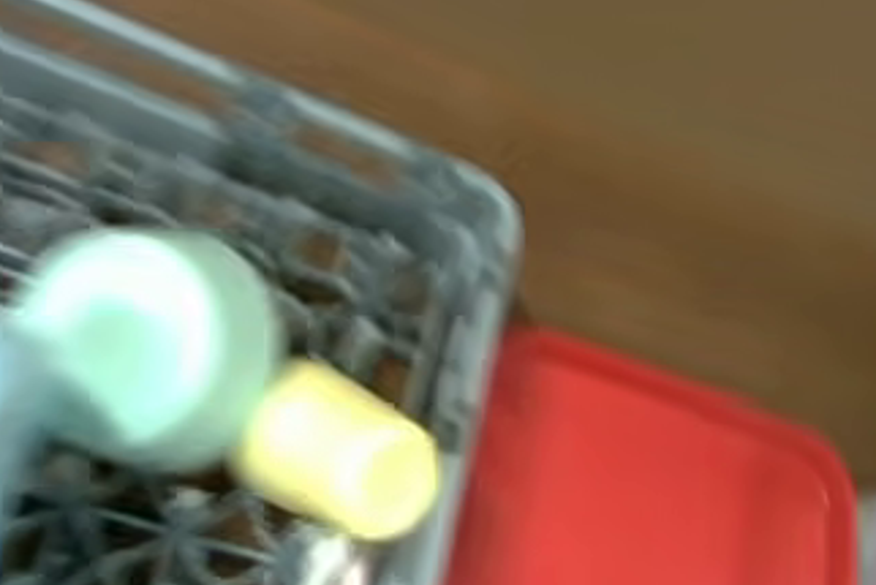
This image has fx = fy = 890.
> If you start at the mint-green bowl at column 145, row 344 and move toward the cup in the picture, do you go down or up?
down
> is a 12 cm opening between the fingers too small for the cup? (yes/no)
No
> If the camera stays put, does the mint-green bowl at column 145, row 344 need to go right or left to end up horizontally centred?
right
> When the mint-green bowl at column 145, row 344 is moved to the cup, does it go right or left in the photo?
right
